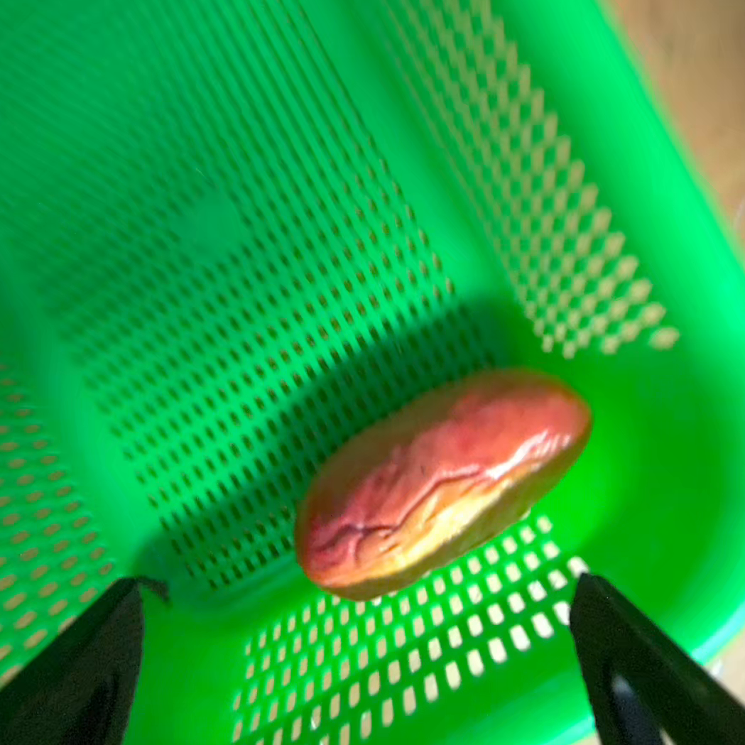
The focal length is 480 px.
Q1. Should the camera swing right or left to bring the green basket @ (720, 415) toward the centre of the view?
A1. right

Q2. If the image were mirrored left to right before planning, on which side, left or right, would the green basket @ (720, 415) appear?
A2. left

